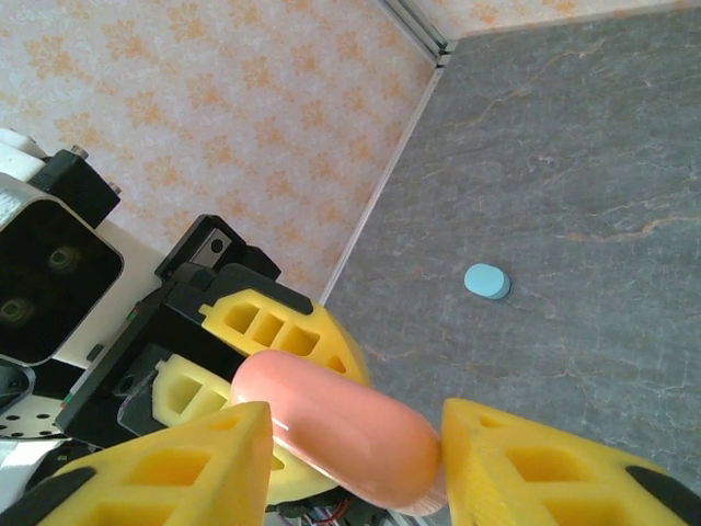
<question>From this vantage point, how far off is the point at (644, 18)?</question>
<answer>55.4 cm</answer>
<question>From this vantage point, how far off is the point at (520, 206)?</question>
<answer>58.8 cm</answer>
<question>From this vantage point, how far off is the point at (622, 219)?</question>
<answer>48.6 cm</answer>
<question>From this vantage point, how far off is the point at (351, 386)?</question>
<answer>10.4 cm</answer>
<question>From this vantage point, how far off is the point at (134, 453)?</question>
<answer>6.8 cm</answer>
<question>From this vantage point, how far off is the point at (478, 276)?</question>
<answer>57.1 cm</answer>
